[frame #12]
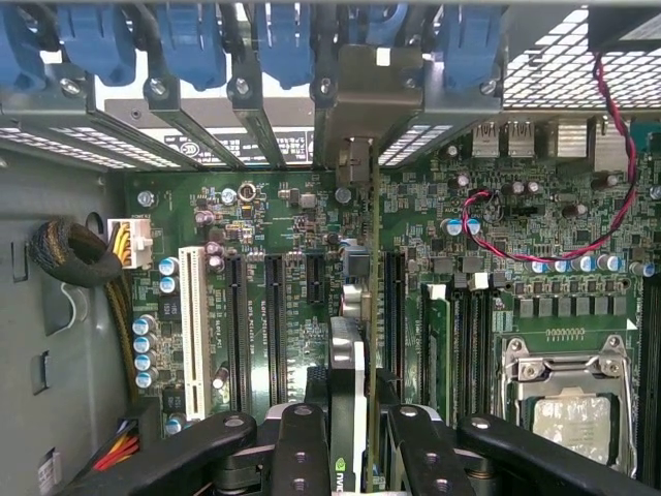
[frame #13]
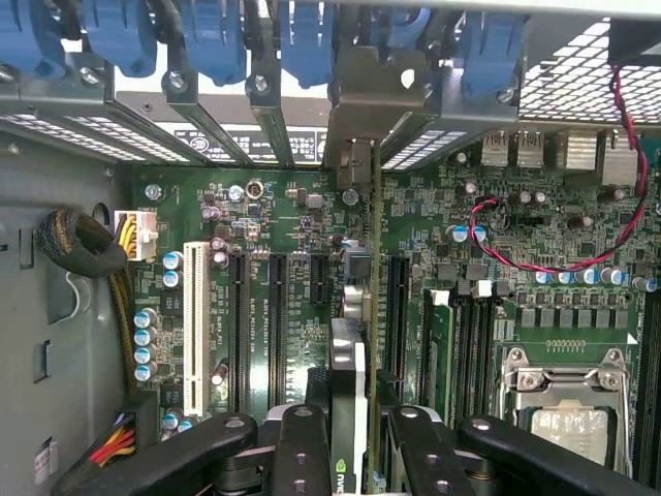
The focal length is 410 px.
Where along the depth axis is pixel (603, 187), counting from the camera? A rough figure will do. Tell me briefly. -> The distance between the lens and pixel (603, 187) is 8 in.
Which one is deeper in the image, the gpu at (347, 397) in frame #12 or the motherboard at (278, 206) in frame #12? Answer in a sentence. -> Comparing the gpu at (347, 397) in frame #12 and the motherboard at (278, 206) in frame #12, the more distant object is the motherboard.
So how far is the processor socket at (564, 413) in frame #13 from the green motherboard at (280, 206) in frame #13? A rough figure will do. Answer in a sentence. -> The distance separating the processor socket at (564, 413) in frame #13 and the green motherboard at (280, 206) in frame #13 is roughly 7 in.
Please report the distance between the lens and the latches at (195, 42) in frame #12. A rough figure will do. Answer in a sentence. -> Measured from the camera, the latches at (195, 42) in frame #12 is 3 in away.
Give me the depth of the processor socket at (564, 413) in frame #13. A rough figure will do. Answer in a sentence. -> The photo places the processor socket at (564, 413) in frame #13 at a depth of 9 in.
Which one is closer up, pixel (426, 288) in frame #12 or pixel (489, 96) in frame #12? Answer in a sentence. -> Between pixel (426, 288) in frame #12 and pixel (489, 96) in frame #12, the one that comes first in depth is pixel (489, 96) in frame #12.
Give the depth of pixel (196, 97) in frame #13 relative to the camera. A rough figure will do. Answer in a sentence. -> The camera sees pixel (196, 97) in frame #13 at a depth of 4 in.
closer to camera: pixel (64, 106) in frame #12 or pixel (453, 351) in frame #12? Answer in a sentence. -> When pixel (64, 106) in frame #12 and pixel (453, 351) in frame #12 are compared by distance to the camera, the closer is pixel (64, 106) in frame #12.
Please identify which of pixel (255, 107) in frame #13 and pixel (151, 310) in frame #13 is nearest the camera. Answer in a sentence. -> Checking pixel (255, 107) in frame #13 against pixel (151, 310) in frame #13, the one with less depth is pixel (255, 107) in frame #13.
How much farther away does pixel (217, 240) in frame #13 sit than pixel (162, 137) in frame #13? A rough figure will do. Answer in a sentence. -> The front-to-back separation from pixel (162, 137) in frame #13 back to pixel (217, 240) in frame #13 is 2 in.
